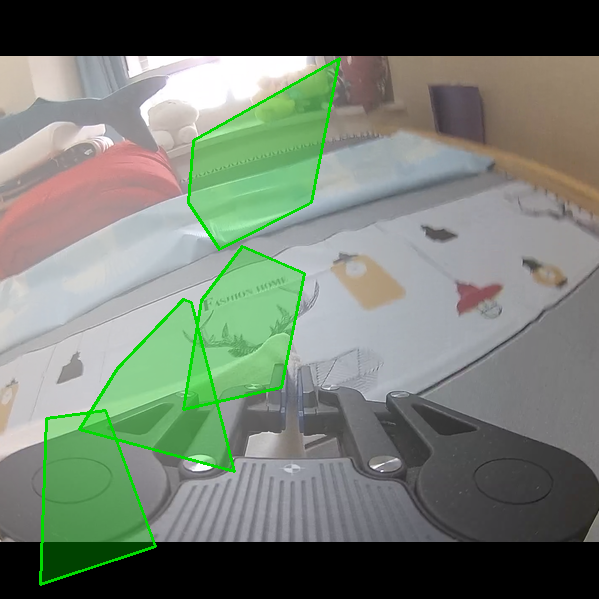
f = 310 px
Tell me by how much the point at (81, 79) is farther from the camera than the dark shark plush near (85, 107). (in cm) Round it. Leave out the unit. 47
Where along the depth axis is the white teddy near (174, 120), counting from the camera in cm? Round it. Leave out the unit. 103
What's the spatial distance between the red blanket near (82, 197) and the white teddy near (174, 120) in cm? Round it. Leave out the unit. 67
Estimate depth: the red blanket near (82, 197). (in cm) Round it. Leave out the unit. 57
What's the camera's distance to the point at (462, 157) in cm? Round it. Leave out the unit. 68
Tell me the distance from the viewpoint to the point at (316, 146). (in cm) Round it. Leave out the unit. 113
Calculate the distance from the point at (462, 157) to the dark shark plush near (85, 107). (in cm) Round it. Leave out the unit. 105
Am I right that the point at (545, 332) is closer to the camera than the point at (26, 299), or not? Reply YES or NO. YES
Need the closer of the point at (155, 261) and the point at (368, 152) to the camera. point at (155, 261)
